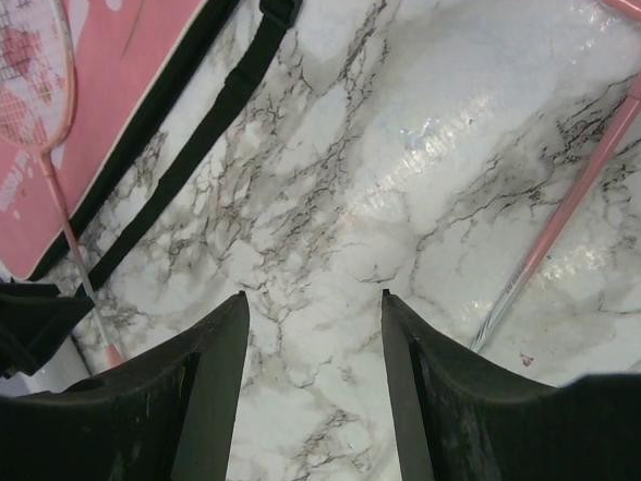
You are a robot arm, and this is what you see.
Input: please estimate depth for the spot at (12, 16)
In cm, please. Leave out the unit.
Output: 38.6
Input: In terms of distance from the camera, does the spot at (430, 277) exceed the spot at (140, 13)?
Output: no
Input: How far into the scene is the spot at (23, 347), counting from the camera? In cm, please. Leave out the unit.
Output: 36.0
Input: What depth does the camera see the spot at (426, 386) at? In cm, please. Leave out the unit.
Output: 8.2
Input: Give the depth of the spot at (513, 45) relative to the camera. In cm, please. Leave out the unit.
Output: 19.6
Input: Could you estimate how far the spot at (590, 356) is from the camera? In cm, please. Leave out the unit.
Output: 22.0
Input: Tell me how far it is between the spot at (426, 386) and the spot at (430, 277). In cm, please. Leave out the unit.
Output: 18.0
